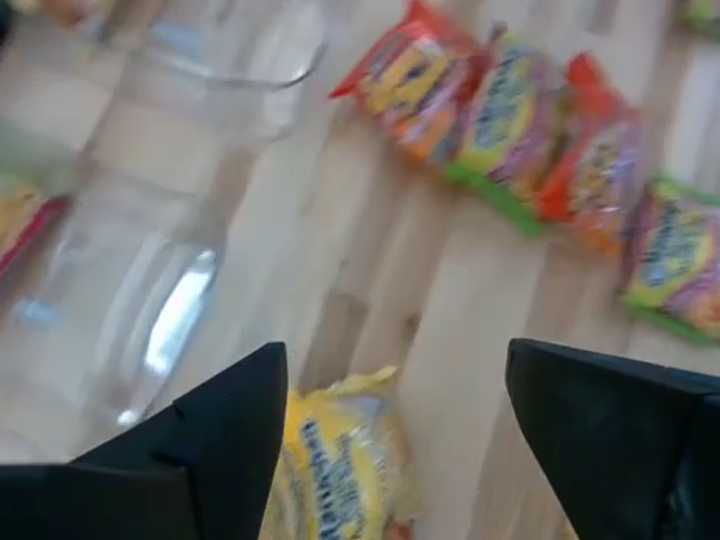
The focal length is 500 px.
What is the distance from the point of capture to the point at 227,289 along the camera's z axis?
39.8 cm

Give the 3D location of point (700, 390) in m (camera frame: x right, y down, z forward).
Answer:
(0.043, 0.015, 0.064)

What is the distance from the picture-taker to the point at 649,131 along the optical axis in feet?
1.64

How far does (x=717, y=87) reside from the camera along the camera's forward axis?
0.52 meters

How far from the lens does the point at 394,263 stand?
1.406 feet

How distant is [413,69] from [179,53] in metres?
0.20

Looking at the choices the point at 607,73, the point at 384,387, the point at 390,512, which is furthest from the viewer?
the point at 607,73

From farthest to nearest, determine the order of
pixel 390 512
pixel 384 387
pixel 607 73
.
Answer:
pixel 607 73, pixel 384 387, pixel 390 512

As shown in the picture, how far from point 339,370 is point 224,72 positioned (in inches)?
10.76

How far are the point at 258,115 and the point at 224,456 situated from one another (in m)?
0.41

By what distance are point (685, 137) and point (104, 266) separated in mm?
550

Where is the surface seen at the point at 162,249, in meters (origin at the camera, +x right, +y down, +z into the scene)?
(-0.157, -0.016, 0.394)

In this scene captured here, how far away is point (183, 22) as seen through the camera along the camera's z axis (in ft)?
1.43

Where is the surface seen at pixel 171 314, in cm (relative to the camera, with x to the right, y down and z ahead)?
(-14.6, 3.4, 38.5)

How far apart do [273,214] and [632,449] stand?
1.227 feet

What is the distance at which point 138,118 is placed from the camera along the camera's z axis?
413 millimetres

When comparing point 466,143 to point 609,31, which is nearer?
point 466,143

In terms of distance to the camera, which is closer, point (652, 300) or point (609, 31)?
point (652, 300)

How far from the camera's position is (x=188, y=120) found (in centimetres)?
42.1

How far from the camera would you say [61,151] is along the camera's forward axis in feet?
1.30

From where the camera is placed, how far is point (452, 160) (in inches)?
15.78

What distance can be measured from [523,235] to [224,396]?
1.366 ft

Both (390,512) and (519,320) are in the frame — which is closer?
(390,512)
